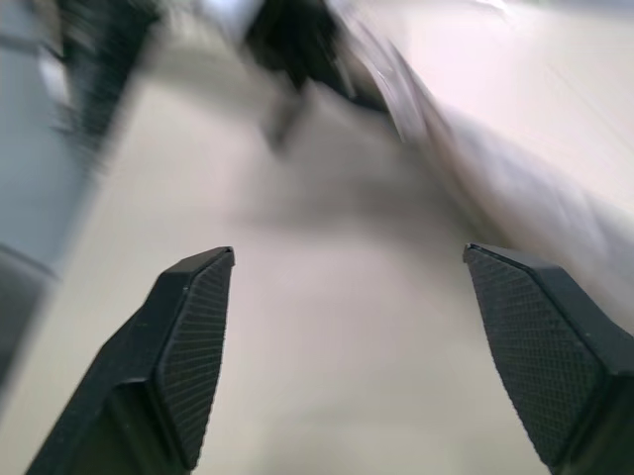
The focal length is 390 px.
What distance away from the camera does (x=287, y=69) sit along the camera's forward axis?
0.660 feet

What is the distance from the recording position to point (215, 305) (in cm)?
8.3

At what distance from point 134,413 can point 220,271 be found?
3.8 cm

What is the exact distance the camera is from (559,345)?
0.212 ft

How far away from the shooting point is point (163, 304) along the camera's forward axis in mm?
68

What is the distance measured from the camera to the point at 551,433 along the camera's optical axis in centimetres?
6.6

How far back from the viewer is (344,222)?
217mm

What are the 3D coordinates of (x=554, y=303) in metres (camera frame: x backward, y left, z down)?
(-0.067, -0.042, 0.011)

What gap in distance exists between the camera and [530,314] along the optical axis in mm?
72

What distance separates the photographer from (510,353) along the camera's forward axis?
7.9cm

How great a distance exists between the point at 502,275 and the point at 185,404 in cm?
6.9

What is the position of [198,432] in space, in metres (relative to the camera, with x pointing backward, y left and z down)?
(-0.071, 0.021, 0.036)

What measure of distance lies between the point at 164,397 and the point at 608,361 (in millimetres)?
66

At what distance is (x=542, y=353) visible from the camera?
0.07 m

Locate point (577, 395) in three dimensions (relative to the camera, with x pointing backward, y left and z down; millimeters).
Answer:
(-60, -41, 25)
